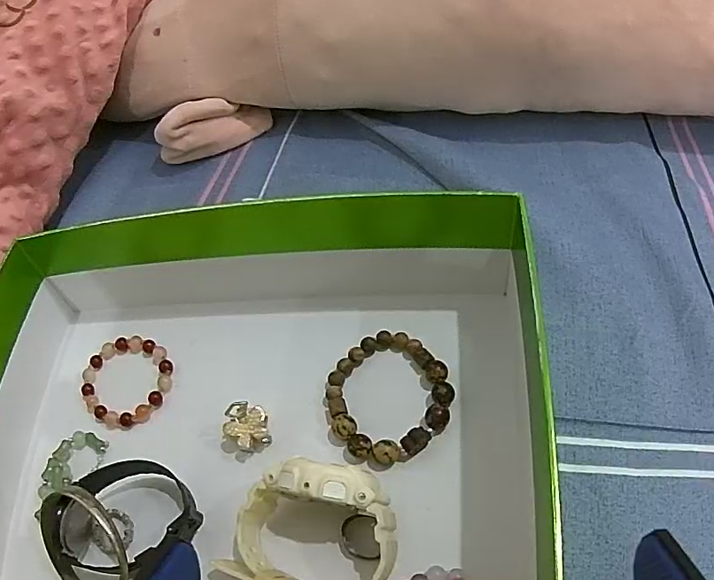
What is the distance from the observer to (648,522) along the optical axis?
20.0 centimetres

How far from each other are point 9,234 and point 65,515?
0.224 meters

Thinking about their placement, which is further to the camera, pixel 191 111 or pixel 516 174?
pixel 191 111

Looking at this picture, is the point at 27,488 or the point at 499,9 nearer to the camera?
the point at 27,488

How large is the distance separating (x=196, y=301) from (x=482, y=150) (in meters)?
0.213

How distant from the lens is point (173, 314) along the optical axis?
0.308m

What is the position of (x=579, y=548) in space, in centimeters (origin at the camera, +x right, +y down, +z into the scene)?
(9.4, 10.8, 19.9)

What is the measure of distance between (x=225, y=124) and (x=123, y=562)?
31.3cm

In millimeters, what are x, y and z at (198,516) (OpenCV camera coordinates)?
(-75, 100, 227)

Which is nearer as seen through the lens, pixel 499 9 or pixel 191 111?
pixel 499 9

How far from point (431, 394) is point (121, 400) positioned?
0.170m

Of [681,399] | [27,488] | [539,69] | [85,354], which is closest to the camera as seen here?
[681,399]

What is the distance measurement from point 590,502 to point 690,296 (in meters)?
0.140

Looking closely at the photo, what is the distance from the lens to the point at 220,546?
222 mm

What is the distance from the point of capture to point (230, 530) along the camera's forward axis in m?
0.227

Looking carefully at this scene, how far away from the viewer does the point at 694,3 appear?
27.6cm

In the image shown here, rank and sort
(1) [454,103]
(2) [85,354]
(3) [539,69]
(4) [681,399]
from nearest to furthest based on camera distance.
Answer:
(4) [681,399], (2) [85,354], (3) [539,69], (1) [454,103]

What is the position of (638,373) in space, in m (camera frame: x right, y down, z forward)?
(0.141, 0.038, 0.245)

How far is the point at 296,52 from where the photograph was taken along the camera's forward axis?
0.361m

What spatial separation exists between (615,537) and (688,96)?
1.021 ft

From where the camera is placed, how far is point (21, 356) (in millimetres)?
274

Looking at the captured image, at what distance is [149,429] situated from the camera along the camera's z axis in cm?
26.6

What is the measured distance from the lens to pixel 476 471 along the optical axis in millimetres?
226
